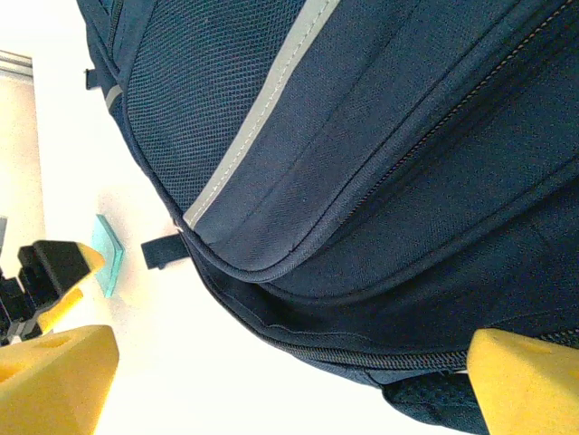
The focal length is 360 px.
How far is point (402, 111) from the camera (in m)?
0.109
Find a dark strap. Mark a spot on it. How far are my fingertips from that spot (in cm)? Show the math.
Where the fingertips would meet: at (292, 345), depth ≈ 9.4 cm
Dark strap: at (161, 251), depth ≈ 32.3 cm
Ahead = object depth - fingertip depth = 32.3 - 9.4 = 22.9 cm
Right of the fingertips ≈ -11.6 cm
Down from the fingertips ≈ -0.2 cm
Distance = √(ahead² + right² + down²) = √(22.9² + (-11.6)² + (-0.2)²) = 25.7 cm
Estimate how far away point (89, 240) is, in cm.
49.0
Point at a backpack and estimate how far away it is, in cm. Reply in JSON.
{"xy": [360, 163], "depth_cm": 12.0}
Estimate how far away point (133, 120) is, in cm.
20.5
